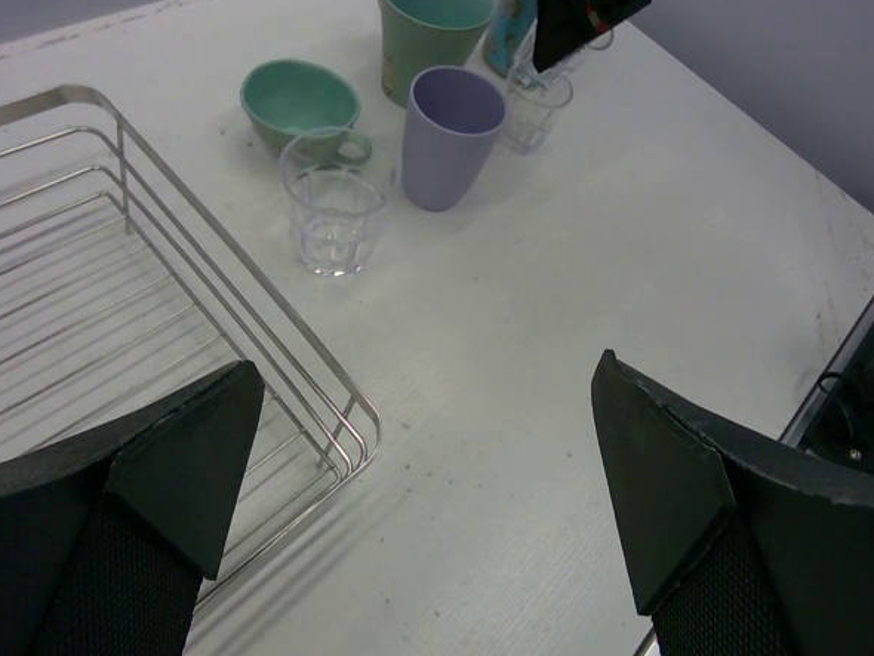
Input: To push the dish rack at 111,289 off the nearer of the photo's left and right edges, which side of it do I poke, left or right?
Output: right
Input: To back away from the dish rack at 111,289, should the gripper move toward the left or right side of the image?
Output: right
